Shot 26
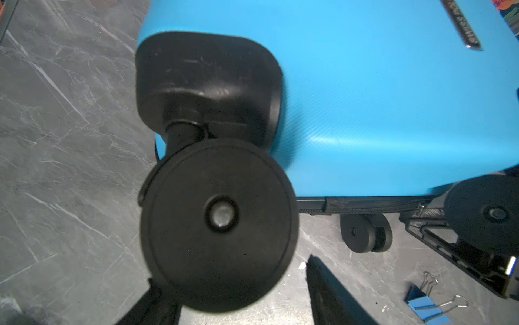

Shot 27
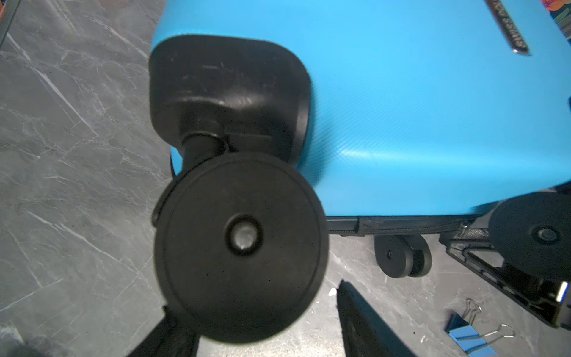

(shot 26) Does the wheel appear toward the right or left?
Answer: right
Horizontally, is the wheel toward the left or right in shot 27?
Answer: right
